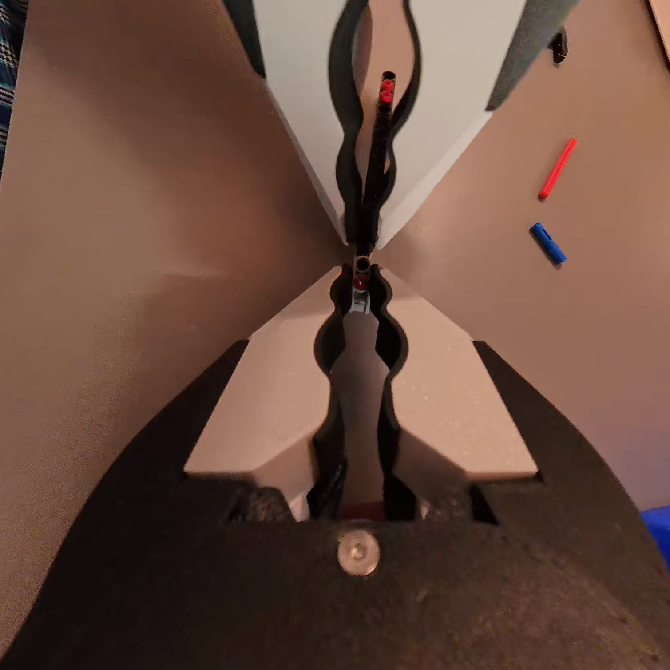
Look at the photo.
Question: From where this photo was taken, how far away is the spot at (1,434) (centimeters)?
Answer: 13.0 cm

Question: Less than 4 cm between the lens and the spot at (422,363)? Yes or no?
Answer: No

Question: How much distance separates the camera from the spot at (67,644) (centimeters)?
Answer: 4.7 cm

